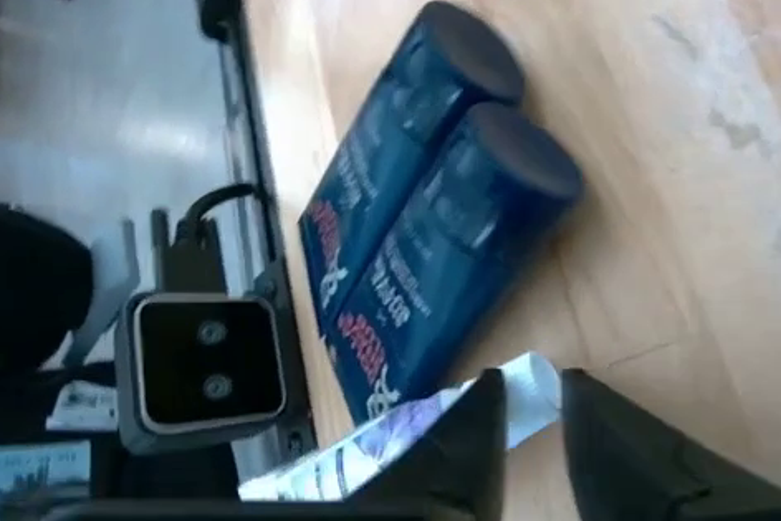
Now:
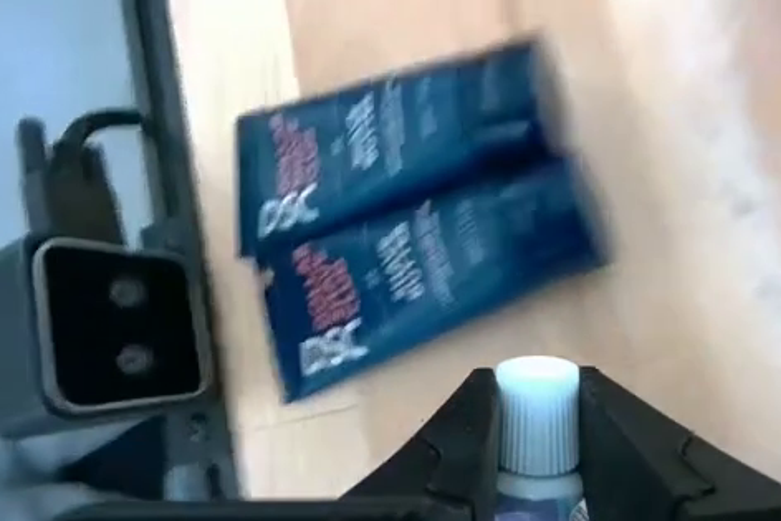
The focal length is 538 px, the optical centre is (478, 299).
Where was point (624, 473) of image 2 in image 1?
on the gripper
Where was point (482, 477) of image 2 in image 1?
on the gripper
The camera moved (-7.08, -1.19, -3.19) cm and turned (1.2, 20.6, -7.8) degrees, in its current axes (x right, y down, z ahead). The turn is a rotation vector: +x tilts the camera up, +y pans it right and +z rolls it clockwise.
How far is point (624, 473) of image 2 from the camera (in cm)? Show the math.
In image 1: it moves with the camera, so can't triangulate
Depth by eye ≈ 7.3 cm
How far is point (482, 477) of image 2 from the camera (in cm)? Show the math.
In image 1: it moves with the camera, so can't triangulate
Depth by eye ≈ 6.4 cm
